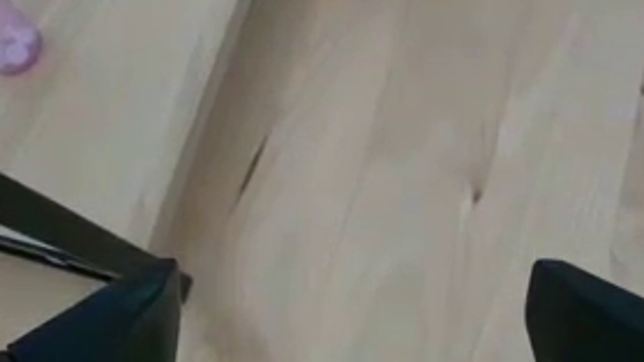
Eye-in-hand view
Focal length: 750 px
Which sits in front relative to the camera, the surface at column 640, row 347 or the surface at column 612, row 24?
the surface at column 640, row 347

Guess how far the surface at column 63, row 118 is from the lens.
27.1 centimetres

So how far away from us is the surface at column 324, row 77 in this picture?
31.0 centimetres

